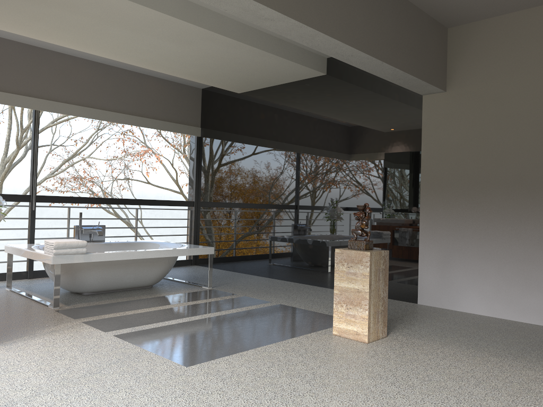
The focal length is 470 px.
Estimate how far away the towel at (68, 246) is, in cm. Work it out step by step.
Edge pixels: (43, 247), (86, 246)
True size: about 41.9 cm
Apparent size = sqrt((86 - 43)^2 + (247 - 246)^2) = 43 px
Distance from the camera = focal length * true size / apparent size = 470 * 41.9 / 43 = 458.0 cm
